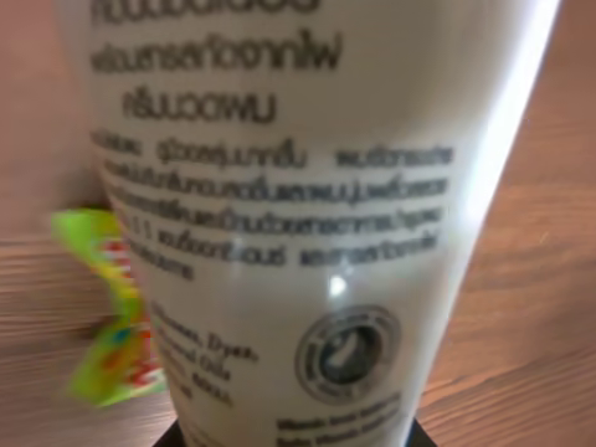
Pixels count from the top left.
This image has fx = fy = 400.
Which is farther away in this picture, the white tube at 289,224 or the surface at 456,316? surface at 456,316
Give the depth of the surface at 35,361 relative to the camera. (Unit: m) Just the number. 0.271
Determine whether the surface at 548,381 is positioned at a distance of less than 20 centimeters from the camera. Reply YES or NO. NO
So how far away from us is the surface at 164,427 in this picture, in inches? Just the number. 11.7
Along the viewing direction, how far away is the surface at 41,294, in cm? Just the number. 26.8
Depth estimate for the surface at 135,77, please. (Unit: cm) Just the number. 4.7
